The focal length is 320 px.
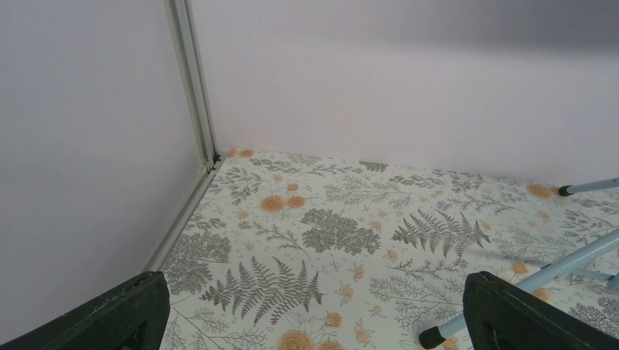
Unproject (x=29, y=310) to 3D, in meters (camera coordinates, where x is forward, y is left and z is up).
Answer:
(0.312, 0.280, -0.136)

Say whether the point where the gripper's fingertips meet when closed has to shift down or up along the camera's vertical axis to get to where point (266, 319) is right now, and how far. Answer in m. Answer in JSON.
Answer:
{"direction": "down", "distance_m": 0.144}

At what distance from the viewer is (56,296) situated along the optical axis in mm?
340

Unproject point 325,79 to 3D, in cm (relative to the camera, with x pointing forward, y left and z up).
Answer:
(54.8, -2.5, 16.4)

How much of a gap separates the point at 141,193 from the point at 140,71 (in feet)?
0.580

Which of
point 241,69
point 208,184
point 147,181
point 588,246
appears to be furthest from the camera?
point 208,184

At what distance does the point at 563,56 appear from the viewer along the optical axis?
466 mm

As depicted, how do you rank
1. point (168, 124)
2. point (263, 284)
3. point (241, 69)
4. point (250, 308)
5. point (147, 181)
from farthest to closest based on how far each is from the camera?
point (241, 69), point (168, 124), point (147, 181), point (263, 284), point (250, 308)

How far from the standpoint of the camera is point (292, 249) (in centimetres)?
46.8

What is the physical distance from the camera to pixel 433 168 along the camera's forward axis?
63.0 centimetres

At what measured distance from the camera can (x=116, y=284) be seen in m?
0.431

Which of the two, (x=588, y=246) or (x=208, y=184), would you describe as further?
(x=208, y=184)

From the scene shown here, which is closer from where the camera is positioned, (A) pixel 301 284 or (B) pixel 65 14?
(B) pixel 65 14

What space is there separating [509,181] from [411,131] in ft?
0.723

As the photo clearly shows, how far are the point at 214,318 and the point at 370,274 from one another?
0.693 ft

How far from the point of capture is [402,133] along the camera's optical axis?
59.0cm

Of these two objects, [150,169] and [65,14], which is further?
[150,169]

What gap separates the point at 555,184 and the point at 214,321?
25.59 inches

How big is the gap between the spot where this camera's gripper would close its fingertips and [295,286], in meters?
0.347

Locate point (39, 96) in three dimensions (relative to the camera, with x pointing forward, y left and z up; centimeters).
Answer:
(29.7, 25.8, 7.4)

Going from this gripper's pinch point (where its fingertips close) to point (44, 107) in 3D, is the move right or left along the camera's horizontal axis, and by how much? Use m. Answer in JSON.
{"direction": "left", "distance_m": 0.260}

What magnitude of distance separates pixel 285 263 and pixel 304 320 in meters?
0.087

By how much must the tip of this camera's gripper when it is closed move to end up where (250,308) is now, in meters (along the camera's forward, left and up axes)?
(0.300, 0.078, -0.135)

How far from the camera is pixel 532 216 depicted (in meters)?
0.537

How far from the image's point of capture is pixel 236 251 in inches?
18.18

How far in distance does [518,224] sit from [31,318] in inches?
26.05

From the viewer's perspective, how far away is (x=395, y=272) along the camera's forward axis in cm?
44.2
